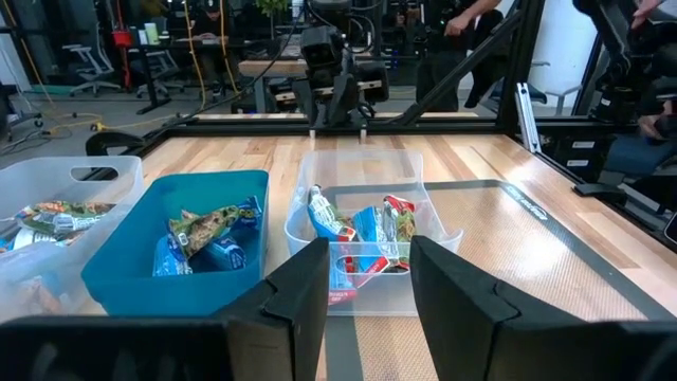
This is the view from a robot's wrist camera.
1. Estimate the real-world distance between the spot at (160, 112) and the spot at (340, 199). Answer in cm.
371.1
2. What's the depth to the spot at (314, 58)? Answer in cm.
51.1
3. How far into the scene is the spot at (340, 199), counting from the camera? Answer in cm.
48.2
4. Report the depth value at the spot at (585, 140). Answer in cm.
73.9
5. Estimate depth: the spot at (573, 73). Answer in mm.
2953
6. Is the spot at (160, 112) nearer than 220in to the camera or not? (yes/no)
Yes
